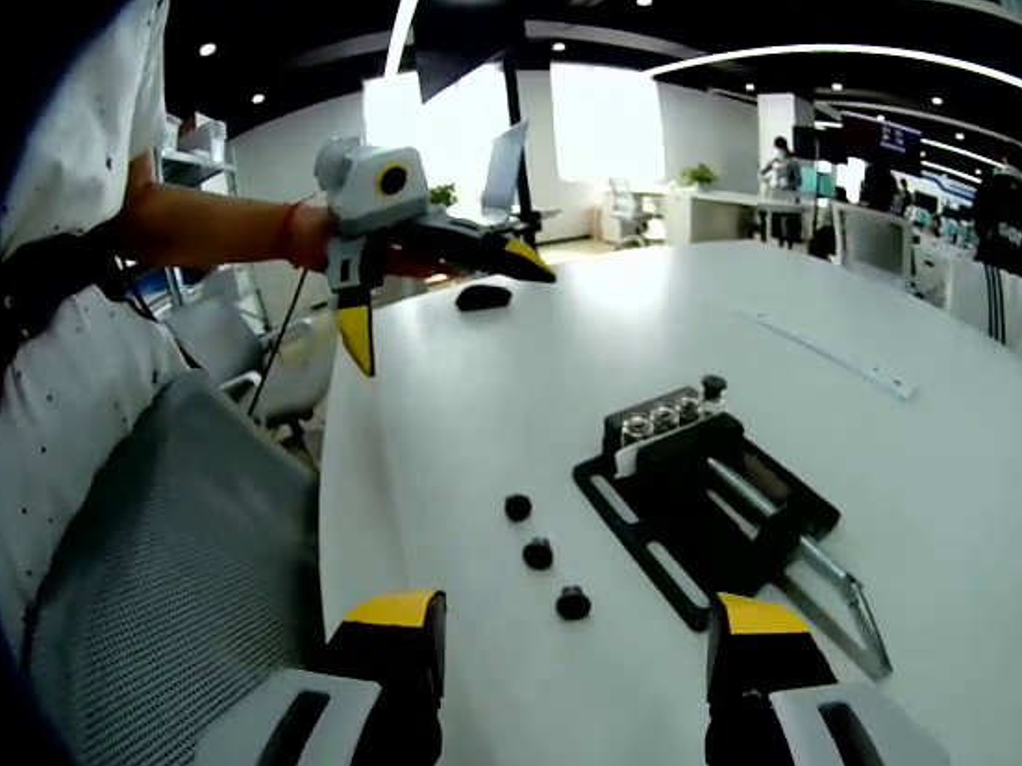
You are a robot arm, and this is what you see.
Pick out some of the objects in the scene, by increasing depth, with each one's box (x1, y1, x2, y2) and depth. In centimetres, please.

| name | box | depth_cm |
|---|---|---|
| small black knob | [555, 587, 591, 622] | 19.0 |
| small black knob | [522, 538, 554, 570] | 21.9 |
| small black knob | [504, 494, 531, 522] | 25.4 |
| small black knob | [702, 374, 728, 400] | 26.1 |
| white plastic strip | [735, 307, 915, 400] | 35.3 |
| computer monitor | [481, 122, 528, 218] | 88.6 |
| green potted plant | [430, 183, 457, 207] | 285.4 |
| white office desk | [663, 189, 813, 246] | 350.2 |
| green potted plant | [679, 163, 718, 189] | 377.9 |

